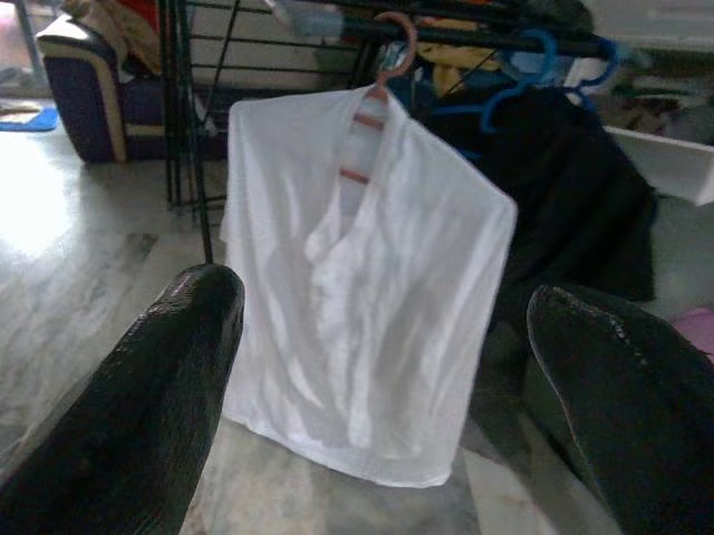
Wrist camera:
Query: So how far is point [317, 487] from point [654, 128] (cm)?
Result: About 100.5cm, straight-line.
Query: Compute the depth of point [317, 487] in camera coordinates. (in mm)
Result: 919mm or so.
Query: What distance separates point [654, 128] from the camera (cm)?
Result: Maybe 92.9cm.
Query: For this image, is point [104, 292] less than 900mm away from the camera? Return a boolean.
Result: False
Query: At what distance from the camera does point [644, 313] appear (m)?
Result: 0.080m, roughly.
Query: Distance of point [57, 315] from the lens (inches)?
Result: 47.1in, roughly.
